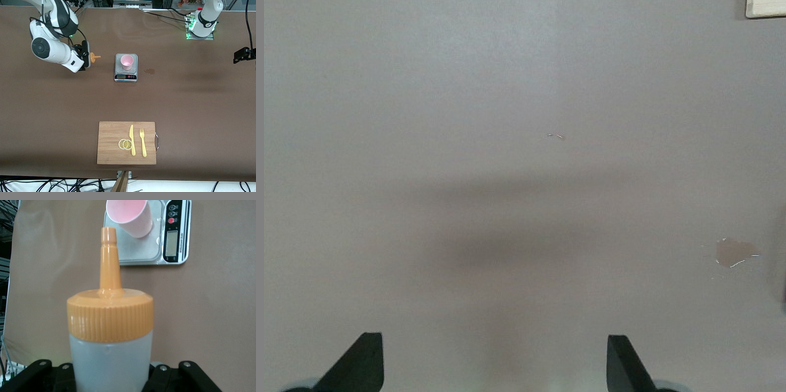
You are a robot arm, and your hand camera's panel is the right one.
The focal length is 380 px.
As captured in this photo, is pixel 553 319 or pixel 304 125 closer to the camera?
pixel 304 125

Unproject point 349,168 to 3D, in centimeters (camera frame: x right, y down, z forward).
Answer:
(-25.4, -3.9, 54.7)

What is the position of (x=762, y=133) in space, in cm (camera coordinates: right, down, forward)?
(34.3, -9.0, 55.0)

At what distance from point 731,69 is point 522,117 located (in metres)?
0.29

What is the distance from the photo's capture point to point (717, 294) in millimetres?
616

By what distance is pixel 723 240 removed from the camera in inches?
23.28

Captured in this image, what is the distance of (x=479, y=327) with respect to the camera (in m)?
0.62

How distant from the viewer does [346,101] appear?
52.2 cm

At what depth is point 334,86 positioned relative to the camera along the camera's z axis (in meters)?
0.52

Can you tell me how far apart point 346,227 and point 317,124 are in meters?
0.16

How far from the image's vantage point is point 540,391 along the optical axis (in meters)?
0.66

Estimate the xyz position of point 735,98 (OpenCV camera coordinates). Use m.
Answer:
(0.295, -0.137, 0.536)

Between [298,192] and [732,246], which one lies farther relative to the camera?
[732,246]

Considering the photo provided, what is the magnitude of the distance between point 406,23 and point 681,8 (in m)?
0.36

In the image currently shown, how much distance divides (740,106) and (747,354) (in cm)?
41.9

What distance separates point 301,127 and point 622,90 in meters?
0.45

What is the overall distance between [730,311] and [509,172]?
431 millimetres

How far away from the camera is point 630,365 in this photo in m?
0.12

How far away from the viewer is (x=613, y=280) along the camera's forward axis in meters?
0.60

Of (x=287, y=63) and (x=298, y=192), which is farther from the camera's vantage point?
(x=298, y=192)

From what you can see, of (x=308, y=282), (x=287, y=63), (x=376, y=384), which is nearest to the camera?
(x=376, y=384)

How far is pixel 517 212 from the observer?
1.875ft

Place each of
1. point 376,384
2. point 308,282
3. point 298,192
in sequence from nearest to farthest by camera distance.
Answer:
1. point 376,384
2. point 298,192
3. point 308,282
